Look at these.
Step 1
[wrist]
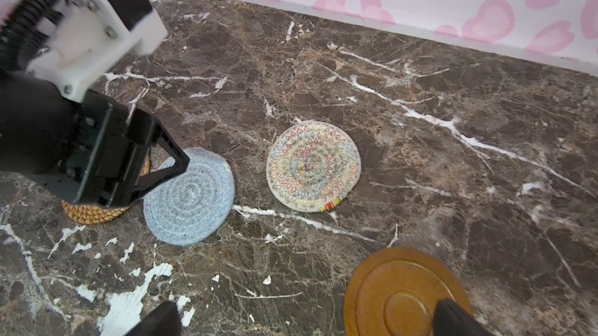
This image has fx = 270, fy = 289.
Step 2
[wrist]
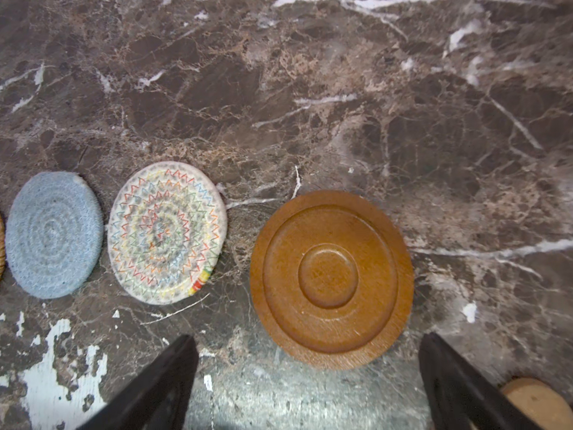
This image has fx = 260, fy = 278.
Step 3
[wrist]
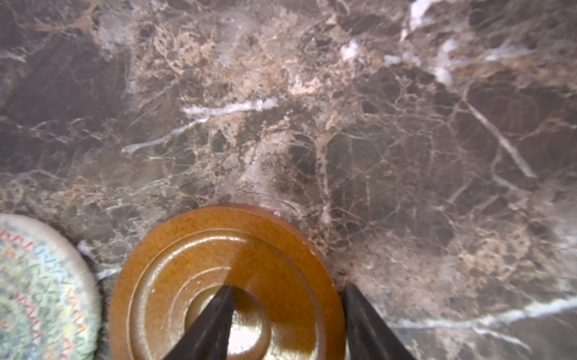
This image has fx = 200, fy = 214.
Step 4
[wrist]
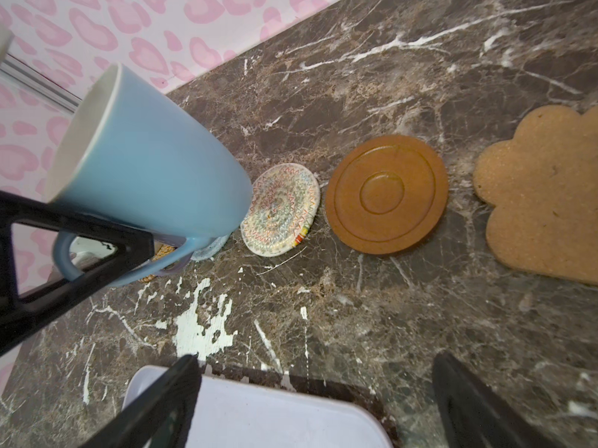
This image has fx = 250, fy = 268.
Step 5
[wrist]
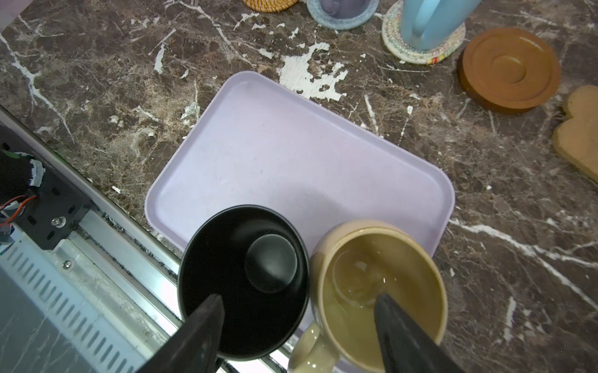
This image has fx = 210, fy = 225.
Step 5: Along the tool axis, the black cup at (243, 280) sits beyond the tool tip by 0.09 m.
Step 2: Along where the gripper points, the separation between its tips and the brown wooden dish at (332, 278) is 0.07 m.
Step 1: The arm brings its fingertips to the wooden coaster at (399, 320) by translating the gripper 0.08 m to the right, 0.13 m down and 0.09 m forward.
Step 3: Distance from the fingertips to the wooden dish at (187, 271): 0.05 m.
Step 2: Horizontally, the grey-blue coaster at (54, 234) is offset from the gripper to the left.
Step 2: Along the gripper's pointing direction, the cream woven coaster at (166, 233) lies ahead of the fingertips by 0.11 m.
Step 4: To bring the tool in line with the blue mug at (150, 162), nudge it left.
